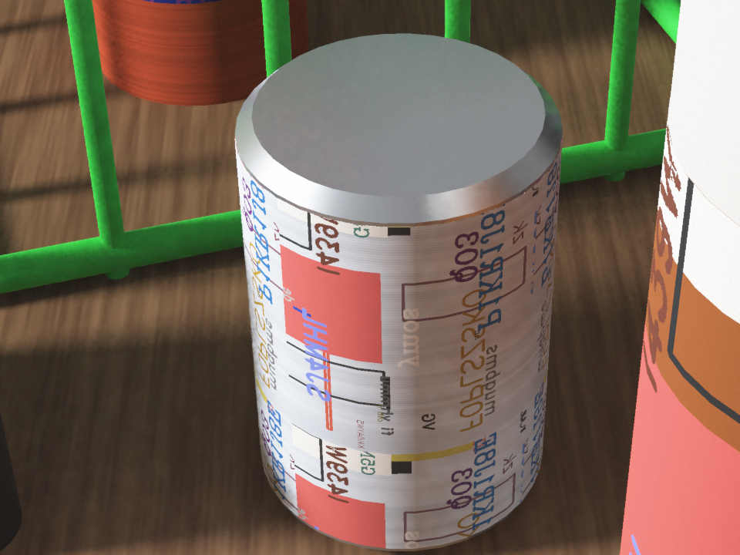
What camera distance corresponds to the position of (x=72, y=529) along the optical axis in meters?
0.434

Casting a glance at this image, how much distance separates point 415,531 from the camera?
0.417 m

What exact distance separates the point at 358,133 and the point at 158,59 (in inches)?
8.48

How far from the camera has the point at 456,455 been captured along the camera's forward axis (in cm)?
40.3

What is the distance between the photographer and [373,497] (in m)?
0.410

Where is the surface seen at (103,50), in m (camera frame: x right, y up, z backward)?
(-0.093, 0.079, -0.593)

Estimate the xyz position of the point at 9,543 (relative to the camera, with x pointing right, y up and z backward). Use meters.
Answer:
(-0.091, -0.067, -0.431)

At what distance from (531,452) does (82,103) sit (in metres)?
0.159

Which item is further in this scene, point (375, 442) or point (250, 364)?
point (250, 364)

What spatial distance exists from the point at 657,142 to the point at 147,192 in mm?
164

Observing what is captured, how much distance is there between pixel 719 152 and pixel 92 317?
10.52 inches

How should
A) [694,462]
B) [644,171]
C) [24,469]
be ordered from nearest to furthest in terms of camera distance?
[694,462] < [24,469] < [644,171]

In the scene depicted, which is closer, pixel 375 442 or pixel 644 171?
pixel 375 442

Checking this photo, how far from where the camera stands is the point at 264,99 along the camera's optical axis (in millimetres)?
388

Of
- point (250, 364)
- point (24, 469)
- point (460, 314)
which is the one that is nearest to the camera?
point (460, 314)

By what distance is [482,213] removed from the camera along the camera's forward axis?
361mm

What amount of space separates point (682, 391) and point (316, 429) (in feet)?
0.393

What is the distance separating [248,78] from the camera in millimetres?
584

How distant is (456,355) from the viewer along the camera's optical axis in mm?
383

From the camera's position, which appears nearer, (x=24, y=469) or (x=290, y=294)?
(x=290, y=294)

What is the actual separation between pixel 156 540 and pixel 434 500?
2.90 inches

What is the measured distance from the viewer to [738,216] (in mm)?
273

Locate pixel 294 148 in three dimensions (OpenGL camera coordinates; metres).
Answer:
(-0.016, 0.028, -0.372)
